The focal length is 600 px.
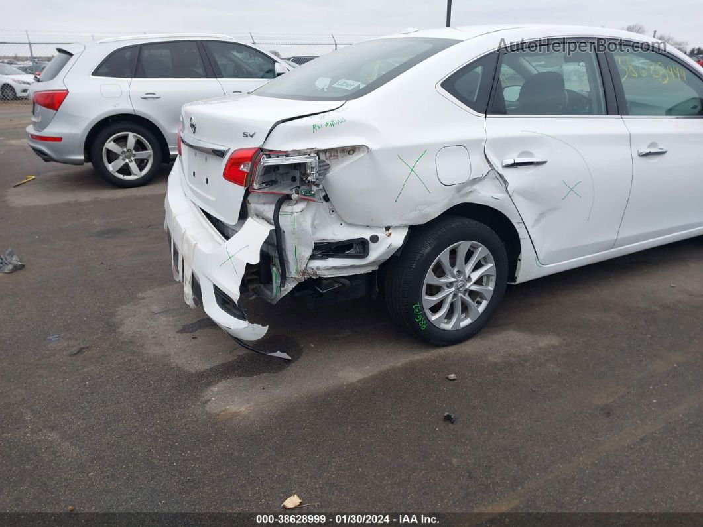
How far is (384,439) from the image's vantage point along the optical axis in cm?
270

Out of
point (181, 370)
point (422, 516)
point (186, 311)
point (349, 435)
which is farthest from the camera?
point (186, 311)

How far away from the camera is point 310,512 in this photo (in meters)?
2.31

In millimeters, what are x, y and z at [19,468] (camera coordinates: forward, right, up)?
(2555, -1402, -866)

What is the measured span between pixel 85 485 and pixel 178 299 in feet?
6.08

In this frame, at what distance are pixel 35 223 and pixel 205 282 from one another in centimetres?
394

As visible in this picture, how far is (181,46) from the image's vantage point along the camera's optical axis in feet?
25.1

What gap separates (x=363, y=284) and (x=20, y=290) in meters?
2.73

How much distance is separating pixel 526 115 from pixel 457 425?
1778mm

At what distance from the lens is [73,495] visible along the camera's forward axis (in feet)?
7.89

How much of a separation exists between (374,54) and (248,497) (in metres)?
2.62

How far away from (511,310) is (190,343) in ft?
6.74

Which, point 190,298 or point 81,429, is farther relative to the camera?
point 190,298

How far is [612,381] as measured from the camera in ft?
10.3

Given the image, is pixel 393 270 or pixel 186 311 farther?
pixel 186 311

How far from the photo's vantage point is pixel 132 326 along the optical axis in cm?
382

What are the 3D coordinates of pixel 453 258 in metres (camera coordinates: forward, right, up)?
(3.37, 0.57, 0.03)

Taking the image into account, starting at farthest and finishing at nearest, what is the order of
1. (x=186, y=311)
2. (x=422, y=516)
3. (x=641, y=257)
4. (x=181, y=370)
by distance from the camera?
(x=641, y=257) > (x=186, y=311) > (x=181, y=370) > (x=422, y=516)

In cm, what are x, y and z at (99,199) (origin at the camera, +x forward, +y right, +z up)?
(697, -291, 73)

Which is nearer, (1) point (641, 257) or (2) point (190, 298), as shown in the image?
(2) point (190, 298)

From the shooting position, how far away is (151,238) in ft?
18.1

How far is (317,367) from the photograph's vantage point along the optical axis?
10.8ft

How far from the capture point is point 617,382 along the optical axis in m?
3.13
